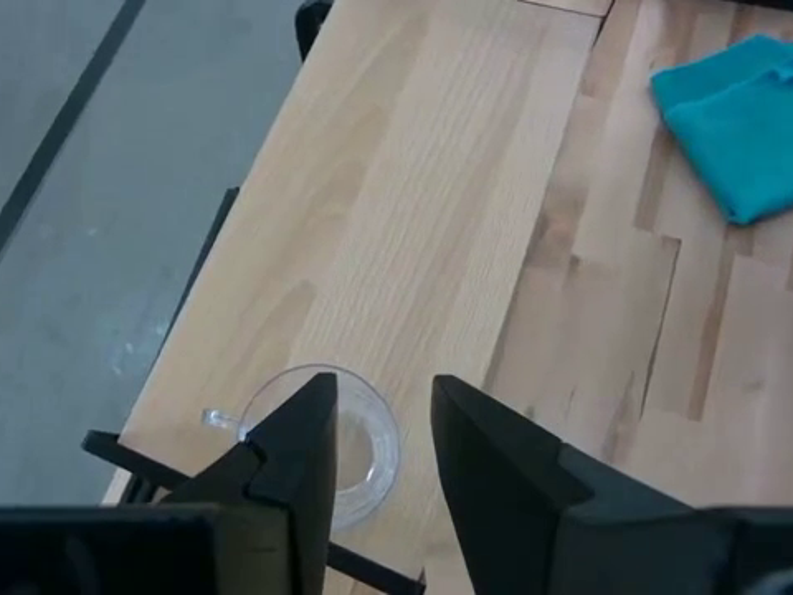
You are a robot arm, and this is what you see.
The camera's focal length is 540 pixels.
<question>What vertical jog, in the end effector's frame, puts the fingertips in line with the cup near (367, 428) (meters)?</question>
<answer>down by 0.119m</answer>
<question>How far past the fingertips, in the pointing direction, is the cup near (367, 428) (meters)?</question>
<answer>0.171m</answer>
